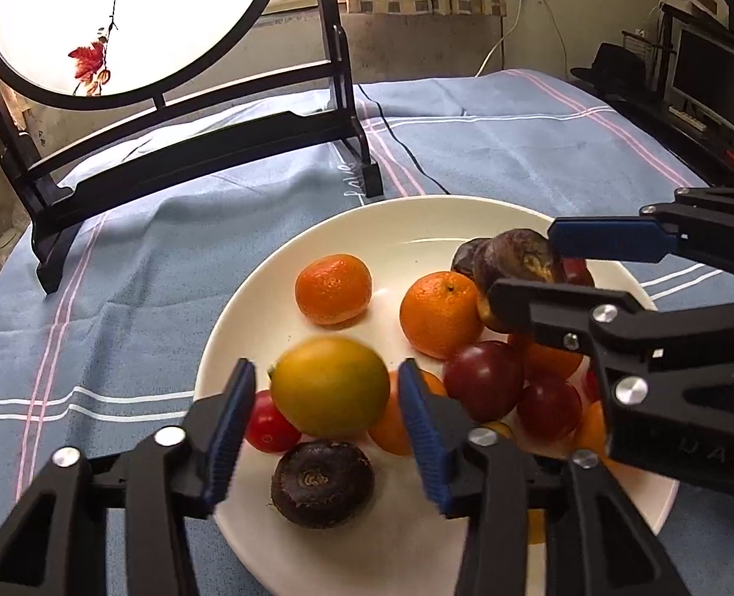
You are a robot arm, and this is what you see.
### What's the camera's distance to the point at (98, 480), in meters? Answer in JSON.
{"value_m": 0.058}

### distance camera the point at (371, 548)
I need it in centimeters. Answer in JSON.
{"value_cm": 12.8}

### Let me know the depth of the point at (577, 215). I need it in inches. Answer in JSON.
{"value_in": 10.9}

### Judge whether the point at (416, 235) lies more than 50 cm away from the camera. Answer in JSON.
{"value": false}

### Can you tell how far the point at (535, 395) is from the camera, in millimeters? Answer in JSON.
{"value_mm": 146}

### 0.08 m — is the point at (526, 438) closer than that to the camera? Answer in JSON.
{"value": false}

